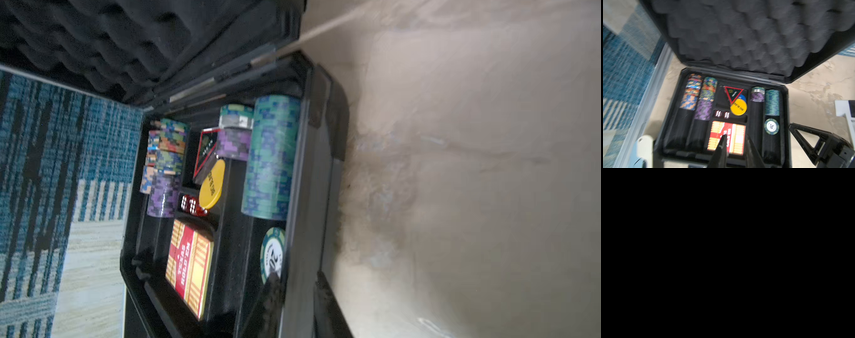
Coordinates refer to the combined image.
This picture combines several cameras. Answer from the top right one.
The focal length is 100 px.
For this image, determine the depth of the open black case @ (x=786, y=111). 27.1 cm
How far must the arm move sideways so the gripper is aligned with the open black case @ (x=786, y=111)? 13.9 cm right
